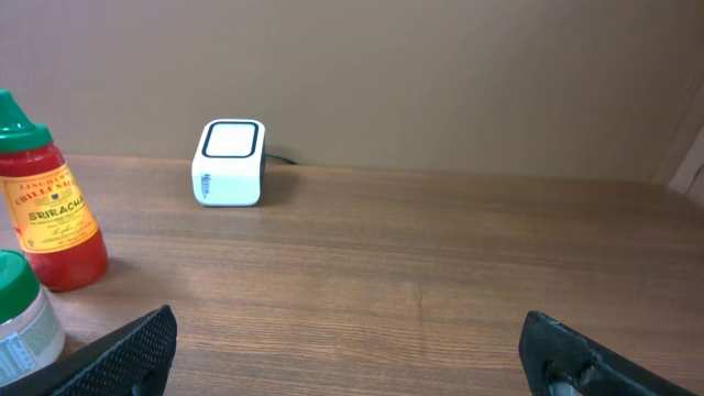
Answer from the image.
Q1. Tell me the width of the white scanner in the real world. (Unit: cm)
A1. 9.4 cm

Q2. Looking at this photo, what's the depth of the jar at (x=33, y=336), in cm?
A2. 24.2 cm

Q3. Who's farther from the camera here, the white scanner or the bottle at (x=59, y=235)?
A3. the white scanner

